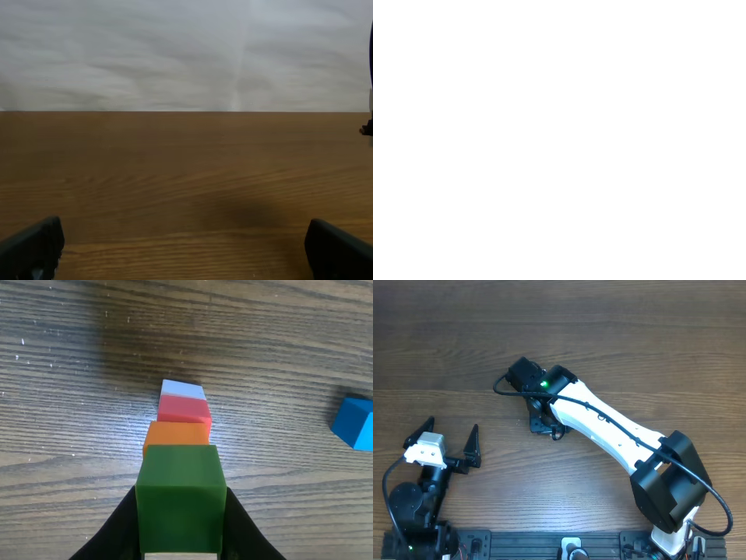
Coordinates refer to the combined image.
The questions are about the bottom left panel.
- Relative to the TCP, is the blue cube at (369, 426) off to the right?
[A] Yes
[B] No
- A
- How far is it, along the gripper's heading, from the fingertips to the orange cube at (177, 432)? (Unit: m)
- 0.017 metres.
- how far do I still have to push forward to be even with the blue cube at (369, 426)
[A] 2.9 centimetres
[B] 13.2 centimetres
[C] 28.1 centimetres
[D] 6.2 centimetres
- D
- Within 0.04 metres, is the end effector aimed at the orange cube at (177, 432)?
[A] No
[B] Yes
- B
